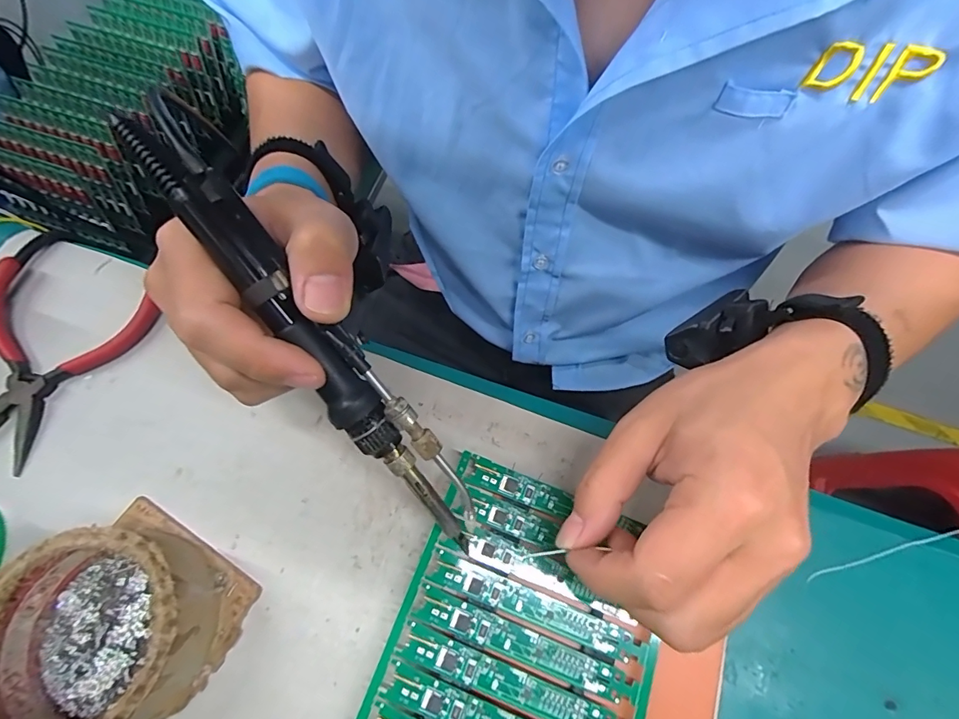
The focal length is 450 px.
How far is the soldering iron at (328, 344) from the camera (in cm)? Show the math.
Edge pixels: (148, 100), (468, 548)
Real span parallel to the image plane ≈ 21.8 cm
Span in pixels = √((468 − 148)² + (548 − 100)²) = 551 px
Depth = focal length × real span ÷ span in pixels = 450 × 21.8 ÷ 551 = 17.8 cm
